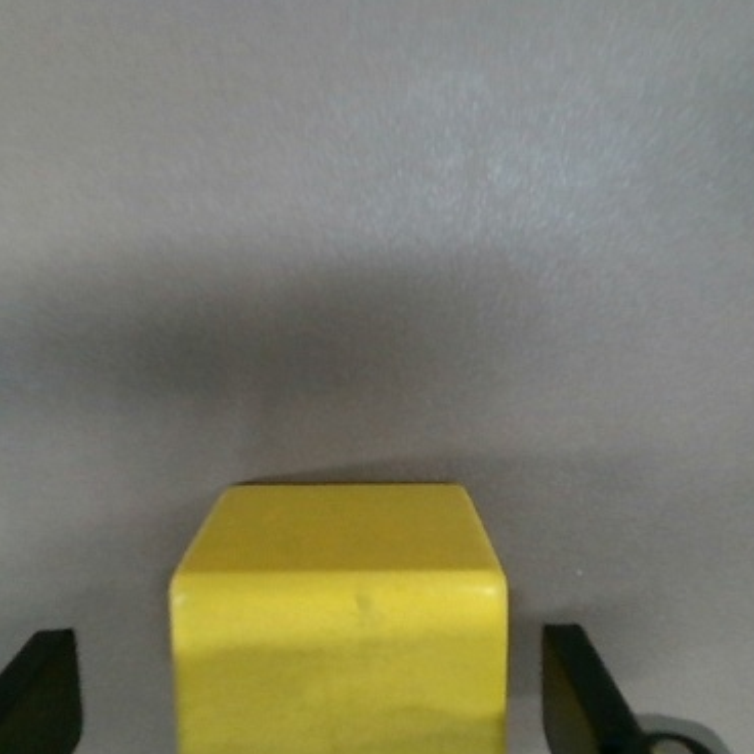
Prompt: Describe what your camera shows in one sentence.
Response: A yellow block sits on a plain grey surface between two dark gripper fingers, with soft shadows around it.

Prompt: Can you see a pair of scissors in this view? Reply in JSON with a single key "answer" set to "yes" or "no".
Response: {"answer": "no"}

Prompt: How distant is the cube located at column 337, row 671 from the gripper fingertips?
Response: 4.9 centimeters

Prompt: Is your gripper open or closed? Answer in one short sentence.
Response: The gripper is open.

